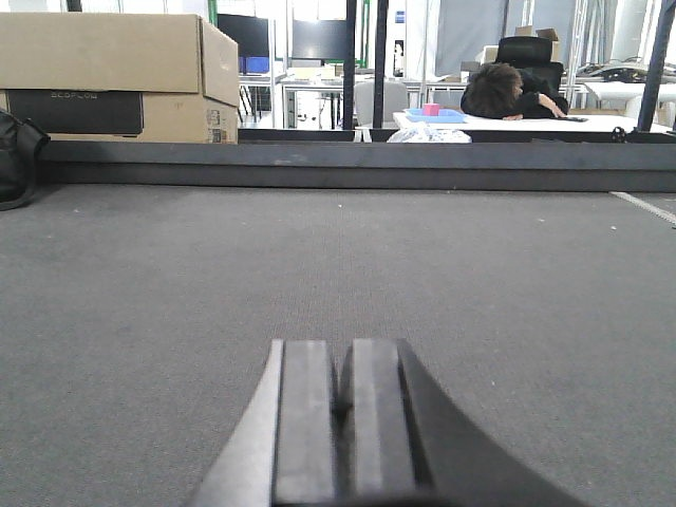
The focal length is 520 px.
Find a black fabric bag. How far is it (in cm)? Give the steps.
Location: (22, 137)
Edges: (24, 120), (24, 203)
Apparent size = 203 - 120 = 83 px
Physical size: about 12.6 cm
Distance = focal length * physical size / apparent size = 520 * 12.6 / 83 = 78.9 cm
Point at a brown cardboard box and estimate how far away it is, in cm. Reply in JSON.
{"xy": [158, 69], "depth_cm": 89.4}
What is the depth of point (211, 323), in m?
0.469
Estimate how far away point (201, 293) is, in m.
0.528
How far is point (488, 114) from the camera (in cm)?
218.7
